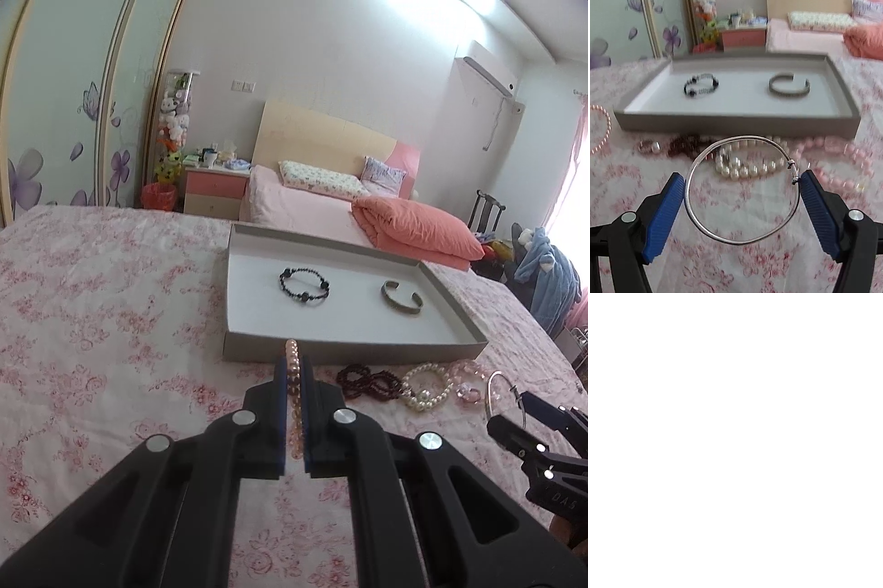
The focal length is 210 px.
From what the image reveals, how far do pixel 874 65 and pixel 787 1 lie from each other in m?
1.867

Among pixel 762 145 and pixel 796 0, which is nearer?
pixel 762 145

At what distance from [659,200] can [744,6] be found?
7.680 feet

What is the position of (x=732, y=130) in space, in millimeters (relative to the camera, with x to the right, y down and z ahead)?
(-4, -19, 237)

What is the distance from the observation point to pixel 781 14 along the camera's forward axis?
1.799 meters

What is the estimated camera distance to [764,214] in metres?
0.174

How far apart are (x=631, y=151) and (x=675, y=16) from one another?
78.32 inches

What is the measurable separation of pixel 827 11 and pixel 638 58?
1.875 meters

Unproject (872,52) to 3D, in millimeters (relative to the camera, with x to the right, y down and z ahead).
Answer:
(764, -503, 886)

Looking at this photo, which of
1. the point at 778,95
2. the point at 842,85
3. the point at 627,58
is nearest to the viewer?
the point at 842,85

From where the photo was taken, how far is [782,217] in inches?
6.65

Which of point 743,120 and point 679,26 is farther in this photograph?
point 679,26

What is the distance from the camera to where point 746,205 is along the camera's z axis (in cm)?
18.2

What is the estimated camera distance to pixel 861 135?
225mm

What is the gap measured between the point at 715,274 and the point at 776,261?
0.047 m

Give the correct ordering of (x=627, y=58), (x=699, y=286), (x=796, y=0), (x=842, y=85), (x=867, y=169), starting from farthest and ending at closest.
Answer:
1. (x=796, y=0)
2. (x=627, y=58)
3. (x=842, y=85)
4. (x=867, y=169)
5. (x=699, y=286)

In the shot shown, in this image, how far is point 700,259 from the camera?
0.489 feet

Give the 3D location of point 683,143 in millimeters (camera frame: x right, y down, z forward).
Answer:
(-63, -3, 242)

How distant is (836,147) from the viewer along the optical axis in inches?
8.44

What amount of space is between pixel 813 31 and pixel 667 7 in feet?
4.405

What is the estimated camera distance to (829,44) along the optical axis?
1269 millimetres

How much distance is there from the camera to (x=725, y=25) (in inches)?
71.88

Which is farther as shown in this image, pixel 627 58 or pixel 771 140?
pixel 627 58
